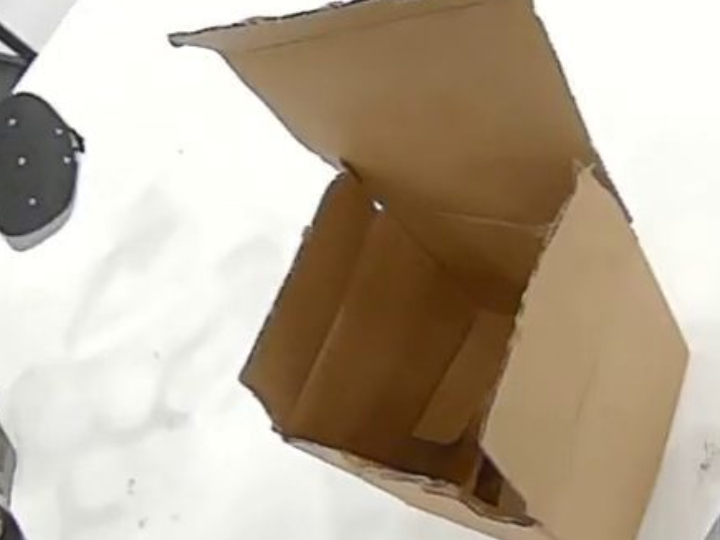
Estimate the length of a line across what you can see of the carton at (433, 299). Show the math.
Physical span ≈ 10.8 cm
Endpoints: (259, 335), (645, 256)
Apparent span = √((645 - 259)² + (335 - 256)²) = 394 px
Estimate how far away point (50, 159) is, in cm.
30.5
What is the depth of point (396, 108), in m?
0.196
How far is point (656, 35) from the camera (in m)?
0.327
